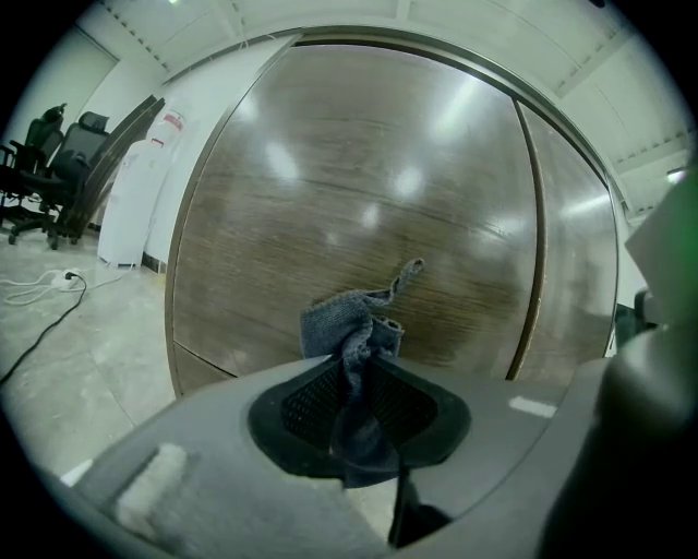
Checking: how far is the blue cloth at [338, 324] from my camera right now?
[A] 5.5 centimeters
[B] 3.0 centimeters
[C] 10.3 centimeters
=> [C]
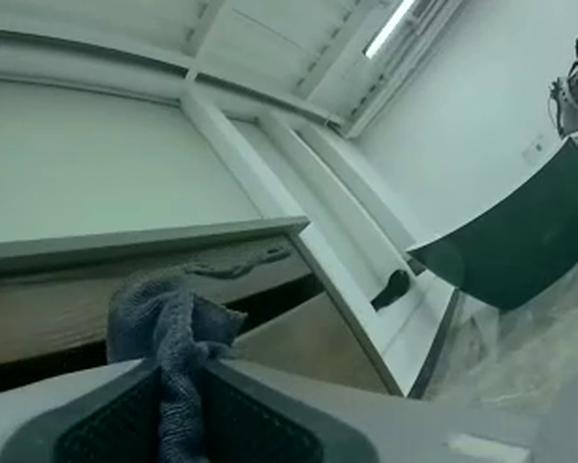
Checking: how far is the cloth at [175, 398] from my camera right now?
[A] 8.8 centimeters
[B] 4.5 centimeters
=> [A]
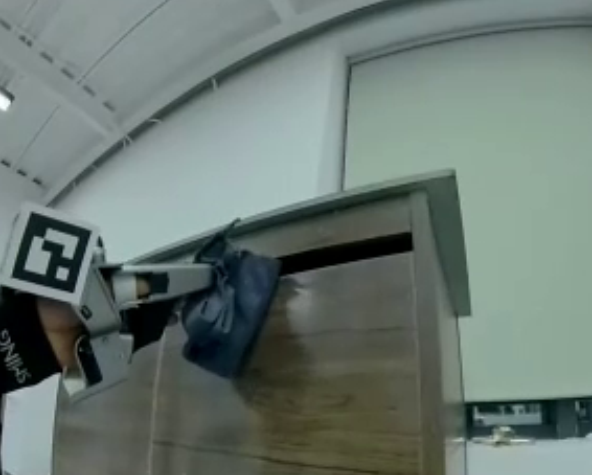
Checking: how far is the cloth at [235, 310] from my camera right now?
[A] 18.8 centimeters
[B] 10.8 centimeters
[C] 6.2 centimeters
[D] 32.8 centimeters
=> [D]
